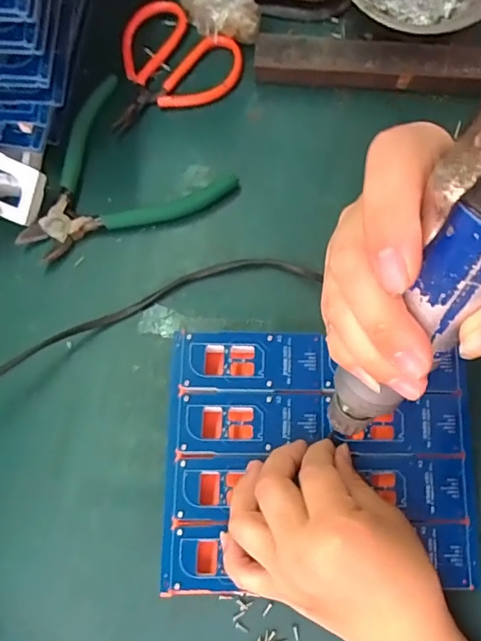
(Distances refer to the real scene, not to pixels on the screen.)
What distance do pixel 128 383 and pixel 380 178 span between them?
244 millimetres

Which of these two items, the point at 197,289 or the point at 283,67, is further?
the point at 283,67

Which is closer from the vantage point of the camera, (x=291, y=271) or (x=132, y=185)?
(x=291, y=271)

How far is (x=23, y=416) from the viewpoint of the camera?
0.35 m

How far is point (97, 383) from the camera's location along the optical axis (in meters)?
0.35

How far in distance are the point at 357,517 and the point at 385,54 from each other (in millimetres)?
363

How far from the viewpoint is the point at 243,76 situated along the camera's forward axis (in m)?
0.44

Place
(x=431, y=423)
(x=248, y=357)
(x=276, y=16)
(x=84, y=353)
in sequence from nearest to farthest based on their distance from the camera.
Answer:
(x=431, y=423) < (x=248, y=357) < (x=84, y=353) < (x=276, y=16)

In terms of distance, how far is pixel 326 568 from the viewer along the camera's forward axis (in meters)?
0.21

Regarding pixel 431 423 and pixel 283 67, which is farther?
pixel 283 67

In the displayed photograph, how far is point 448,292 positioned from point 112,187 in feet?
0.99

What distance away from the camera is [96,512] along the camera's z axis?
31.6 cm

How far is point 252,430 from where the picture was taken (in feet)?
1.00

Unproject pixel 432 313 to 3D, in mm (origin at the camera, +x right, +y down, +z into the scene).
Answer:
(67, -2, 168)

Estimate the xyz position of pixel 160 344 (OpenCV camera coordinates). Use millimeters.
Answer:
(-52, 20, 356)

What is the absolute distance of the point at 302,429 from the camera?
304 millimetres

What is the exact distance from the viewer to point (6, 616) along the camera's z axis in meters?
0.30

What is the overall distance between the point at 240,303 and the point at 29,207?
0.520 ft

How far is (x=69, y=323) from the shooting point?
36.1 cm

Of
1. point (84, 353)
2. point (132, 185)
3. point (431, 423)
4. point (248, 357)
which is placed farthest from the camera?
point (132, 185)

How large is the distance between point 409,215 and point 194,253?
0.816ft

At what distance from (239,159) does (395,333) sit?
0.28 metres

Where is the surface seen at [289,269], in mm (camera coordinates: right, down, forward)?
(37, -33, 368)
